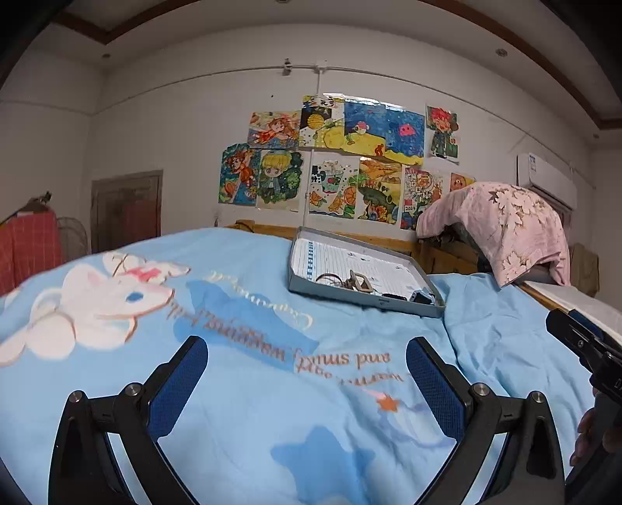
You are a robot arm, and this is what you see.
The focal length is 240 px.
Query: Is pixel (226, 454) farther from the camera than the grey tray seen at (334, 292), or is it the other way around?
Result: Farther: the grey tray seen at (334, 292)
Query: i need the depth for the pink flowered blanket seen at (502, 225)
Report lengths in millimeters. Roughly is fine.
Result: 558 mm from the camera.
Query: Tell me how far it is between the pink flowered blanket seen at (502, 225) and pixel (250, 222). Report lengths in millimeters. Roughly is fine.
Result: Around 1208 mm, point to point.
